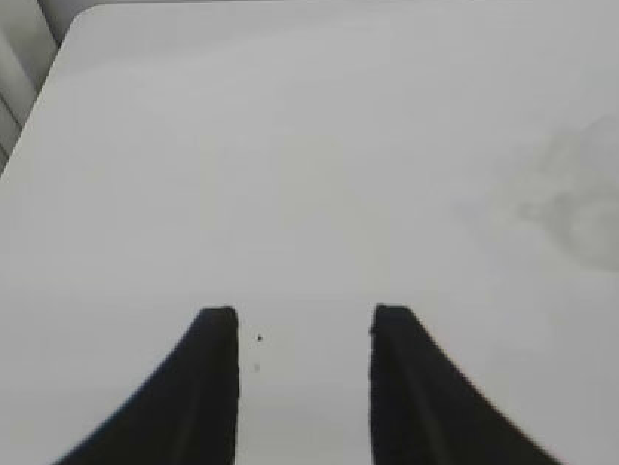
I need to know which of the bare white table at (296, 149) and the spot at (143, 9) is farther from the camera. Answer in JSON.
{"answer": "spot at (143, 9)"}
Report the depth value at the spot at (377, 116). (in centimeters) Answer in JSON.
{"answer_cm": 59.0}
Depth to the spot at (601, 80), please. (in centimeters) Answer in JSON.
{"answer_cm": 58.6}
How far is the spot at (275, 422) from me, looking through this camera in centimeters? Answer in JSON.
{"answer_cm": 44.9}
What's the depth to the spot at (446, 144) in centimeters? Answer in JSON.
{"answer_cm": 56.2}
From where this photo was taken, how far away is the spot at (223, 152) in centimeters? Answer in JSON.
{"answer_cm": 58.7}
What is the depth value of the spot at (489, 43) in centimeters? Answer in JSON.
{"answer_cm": 62.7}
